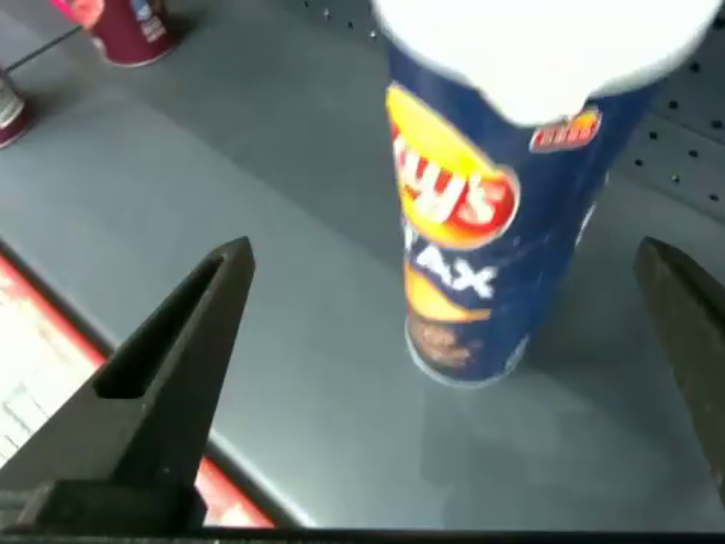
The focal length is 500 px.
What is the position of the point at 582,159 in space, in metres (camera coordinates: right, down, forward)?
(0.048, -0.024, 0.103)

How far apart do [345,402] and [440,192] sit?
17.4 centimetres

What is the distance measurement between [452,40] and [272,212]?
0.860ft

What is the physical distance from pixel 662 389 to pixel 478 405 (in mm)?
100

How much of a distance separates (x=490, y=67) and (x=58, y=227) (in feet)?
1.122

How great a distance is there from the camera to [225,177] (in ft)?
1.181

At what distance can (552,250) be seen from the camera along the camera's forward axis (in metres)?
0.142

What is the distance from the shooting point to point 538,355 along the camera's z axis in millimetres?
269

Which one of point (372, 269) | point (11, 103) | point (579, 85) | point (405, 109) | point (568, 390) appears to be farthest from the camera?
point (11, 103)

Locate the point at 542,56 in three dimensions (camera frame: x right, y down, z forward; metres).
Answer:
(0.033, -0.038, 0.086)

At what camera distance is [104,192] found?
1.184 feet

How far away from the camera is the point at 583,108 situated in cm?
8.8

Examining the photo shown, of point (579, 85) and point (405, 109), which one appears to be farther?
point (405, 109)

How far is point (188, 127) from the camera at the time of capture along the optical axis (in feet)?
1.278

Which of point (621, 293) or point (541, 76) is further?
point (621, 293)

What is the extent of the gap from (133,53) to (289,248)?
233mm

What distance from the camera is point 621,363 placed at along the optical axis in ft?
0.860

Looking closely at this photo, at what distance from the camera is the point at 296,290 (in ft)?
1.008

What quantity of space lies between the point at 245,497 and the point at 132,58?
0.357 meters

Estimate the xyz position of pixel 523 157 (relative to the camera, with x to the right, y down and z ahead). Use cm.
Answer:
(3.4, -2.4, 10.0)

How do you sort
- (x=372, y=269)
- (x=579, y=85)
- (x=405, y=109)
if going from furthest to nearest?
(x=372, y=269) → (x=405, y=109) → (x=579, y=85)

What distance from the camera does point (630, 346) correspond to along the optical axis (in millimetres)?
266

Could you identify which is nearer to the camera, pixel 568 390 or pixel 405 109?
pixel 405 109
